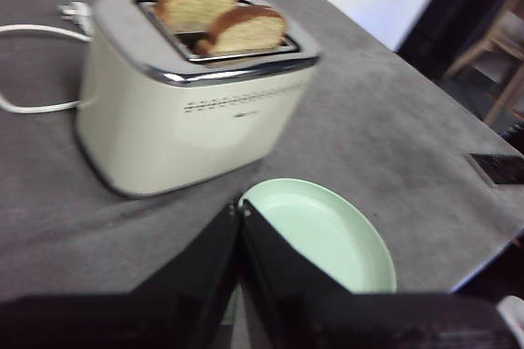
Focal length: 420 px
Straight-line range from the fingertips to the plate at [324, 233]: 0.416 meters.
